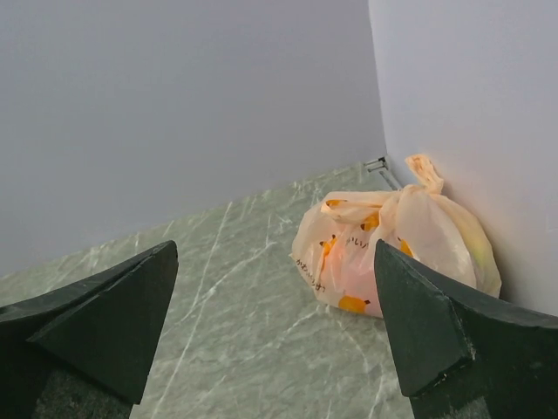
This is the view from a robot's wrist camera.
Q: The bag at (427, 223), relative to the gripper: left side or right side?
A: right
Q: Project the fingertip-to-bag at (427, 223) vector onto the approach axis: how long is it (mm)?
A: 179 millimeters
